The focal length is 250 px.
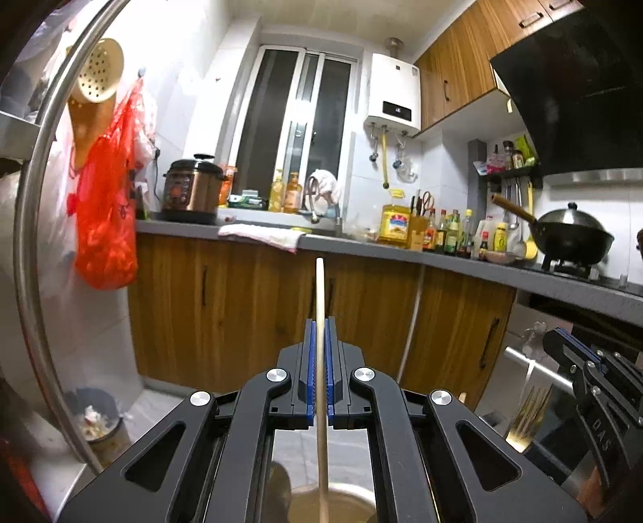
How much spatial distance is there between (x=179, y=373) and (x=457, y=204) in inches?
65.82

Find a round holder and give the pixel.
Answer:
(334,505)

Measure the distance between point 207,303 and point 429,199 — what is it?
1223mm

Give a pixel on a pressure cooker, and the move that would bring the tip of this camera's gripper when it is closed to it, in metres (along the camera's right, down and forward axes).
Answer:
(193,189), offset (-0.520, -0.344, 0.742)

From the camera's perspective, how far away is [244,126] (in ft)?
4.653

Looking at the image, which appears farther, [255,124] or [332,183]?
[255,124]

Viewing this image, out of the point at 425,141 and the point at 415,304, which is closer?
the point at 415,304

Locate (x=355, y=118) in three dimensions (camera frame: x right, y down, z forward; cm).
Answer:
(22.5, -99.6, 144.7)

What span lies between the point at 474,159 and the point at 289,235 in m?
1.221

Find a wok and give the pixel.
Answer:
[571,237]

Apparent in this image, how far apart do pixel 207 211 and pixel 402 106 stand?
1258 mm

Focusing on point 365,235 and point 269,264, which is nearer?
point 269,264

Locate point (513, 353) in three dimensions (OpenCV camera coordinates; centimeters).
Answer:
(43.5, 19.9, 41.3)

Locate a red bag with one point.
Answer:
(107, 217)

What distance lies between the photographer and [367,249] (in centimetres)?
88.1

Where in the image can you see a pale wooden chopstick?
(320, 290)

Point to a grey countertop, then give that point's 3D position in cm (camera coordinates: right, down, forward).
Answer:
(362, 248), at (14.4, -6.5, 87.7)

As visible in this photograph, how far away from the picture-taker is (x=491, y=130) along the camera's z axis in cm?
96.9

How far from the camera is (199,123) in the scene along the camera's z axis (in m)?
1.110

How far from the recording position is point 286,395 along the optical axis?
0.234 ft

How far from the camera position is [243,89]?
52.57 inches

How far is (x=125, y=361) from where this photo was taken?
0.743 metres

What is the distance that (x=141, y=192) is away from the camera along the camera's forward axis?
0.752 m
